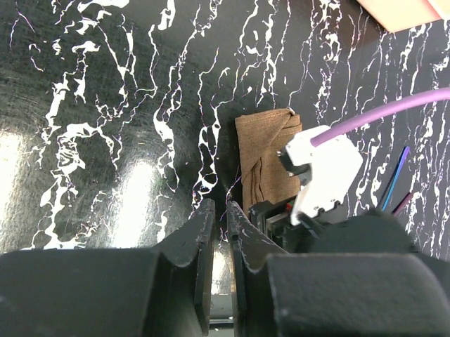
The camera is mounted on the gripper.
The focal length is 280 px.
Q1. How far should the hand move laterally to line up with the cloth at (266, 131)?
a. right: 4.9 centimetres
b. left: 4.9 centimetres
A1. a

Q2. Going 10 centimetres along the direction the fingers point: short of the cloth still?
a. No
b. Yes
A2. b

